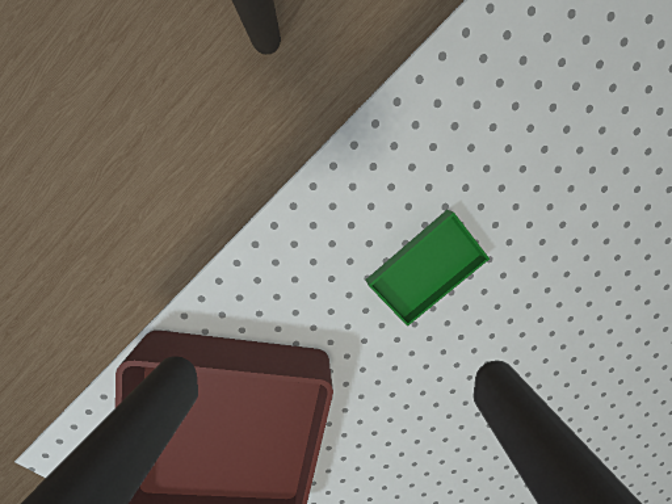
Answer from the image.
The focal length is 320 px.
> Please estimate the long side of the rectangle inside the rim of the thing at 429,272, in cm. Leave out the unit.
13.3
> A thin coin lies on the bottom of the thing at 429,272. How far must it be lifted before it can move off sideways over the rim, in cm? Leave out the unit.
1.7
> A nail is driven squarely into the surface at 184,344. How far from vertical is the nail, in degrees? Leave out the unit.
90
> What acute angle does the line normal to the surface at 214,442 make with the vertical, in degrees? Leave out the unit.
0
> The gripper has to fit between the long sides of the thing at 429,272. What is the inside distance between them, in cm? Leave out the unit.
7.7
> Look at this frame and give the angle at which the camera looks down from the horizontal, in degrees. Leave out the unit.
72
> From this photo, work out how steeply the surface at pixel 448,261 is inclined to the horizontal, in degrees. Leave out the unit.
0
